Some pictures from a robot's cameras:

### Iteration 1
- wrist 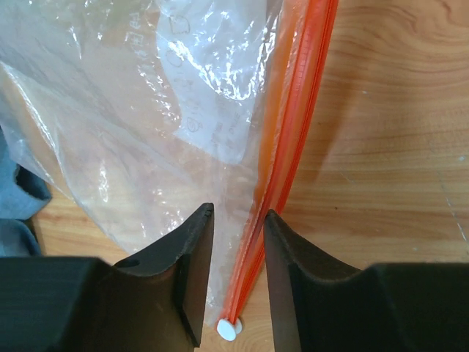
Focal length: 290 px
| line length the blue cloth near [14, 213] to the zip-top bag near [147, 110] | 22.8 cm |

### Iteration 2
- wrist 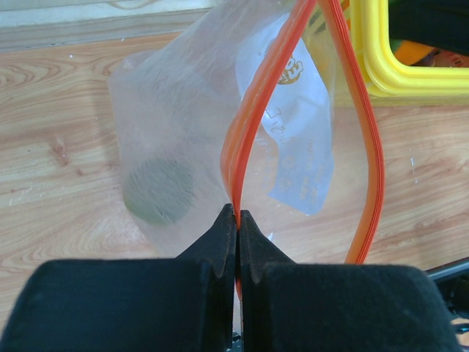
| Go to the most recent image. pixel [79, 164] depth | 34.9 cm |
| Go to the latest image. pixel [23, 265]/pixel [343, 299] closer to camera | pixel [343, 299] |

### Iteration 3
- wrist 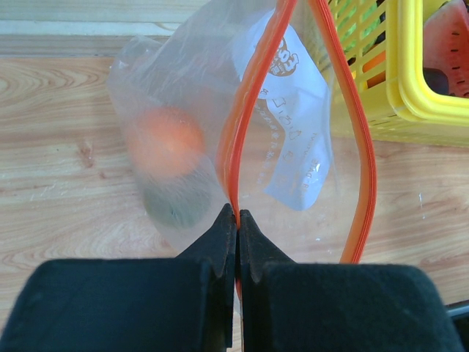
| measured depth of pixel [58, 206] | 34.6 cm |
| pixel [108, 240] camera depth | 35.6 cm |
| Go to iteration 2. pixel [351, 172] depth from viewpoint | 42.3 cm |
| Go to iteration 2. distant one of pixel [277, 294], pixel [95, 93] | pixel [95, 93] |
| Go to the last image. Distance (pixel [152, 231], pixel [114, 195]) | 6.7 cm |
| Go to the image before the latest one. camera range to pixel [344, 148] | 41.9 cm |
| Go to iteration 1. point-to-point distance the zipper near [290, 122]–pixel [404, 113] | 5.2 cm |
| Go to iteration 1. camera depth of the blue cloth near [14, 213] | 31.4 cm |
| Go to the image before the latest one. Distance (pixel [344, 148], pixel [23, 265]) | 44.8 cm |
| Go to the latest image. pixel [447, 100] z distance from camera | 17.9 cm |
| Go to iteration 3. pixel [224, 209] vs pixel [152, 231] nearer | pixel [224, 209] |
